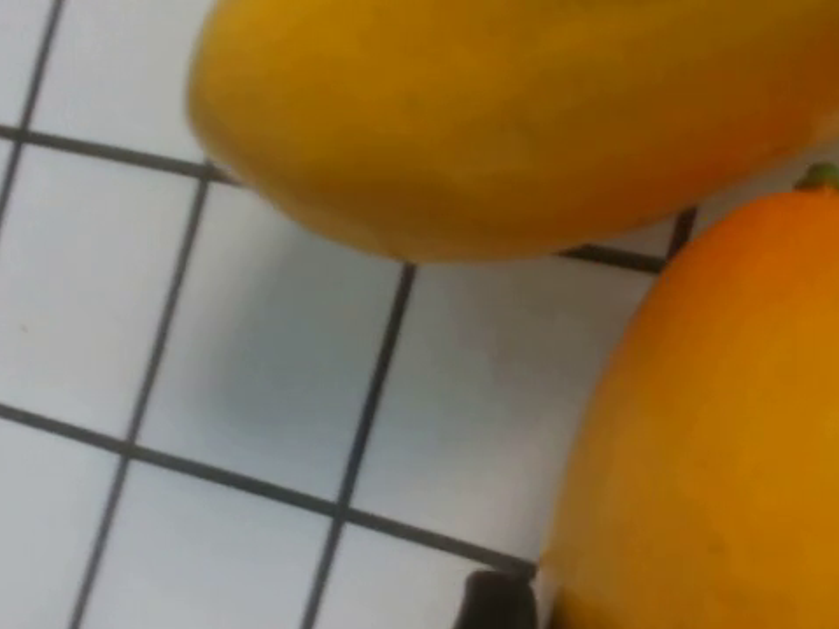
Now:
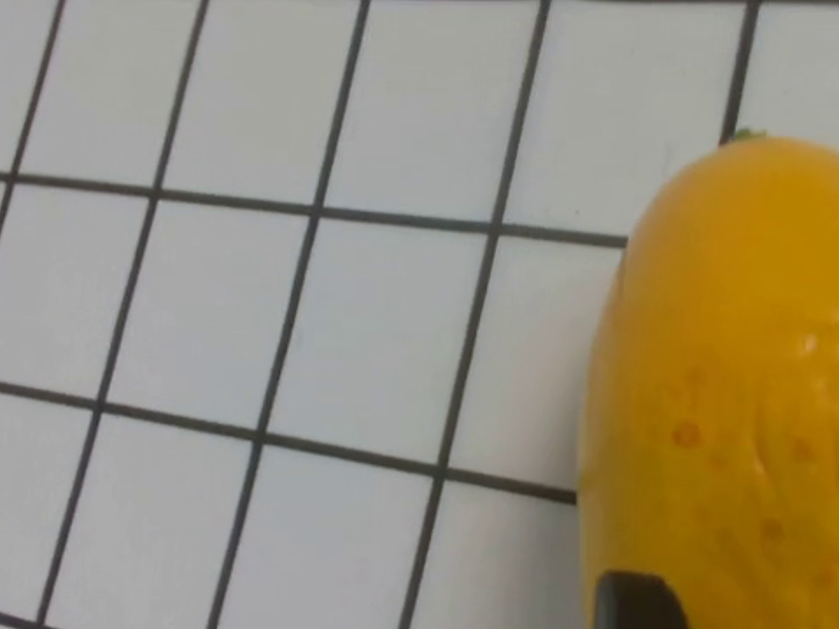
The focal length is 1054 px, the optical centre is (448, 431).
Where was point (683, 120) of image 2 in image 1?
out of view
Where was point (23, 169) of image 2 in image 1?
out of view
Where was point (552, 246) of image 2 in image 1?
out of view
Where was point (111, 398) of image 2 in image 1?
out of view
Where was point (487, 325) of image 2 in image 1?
out of view
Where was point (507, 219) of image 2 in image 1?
out of view
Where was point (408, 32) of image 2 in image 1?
out of view
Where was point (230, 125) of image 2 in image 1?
out of view
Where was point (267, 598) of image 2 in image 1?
[74, 37]
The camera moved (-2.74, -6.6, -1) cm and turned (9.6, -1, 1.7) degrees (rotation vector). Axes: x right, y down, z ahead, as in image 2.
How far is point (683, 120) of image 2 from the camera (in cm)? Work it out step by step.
In image 1: out of view, so can't triangulate
Estimated depth ≈ 19.0 cm
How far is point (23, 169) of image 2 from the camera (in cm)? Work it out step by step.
In image 1: out of view, so can't triangulate
Estimated depth ≈ 23.9 cm
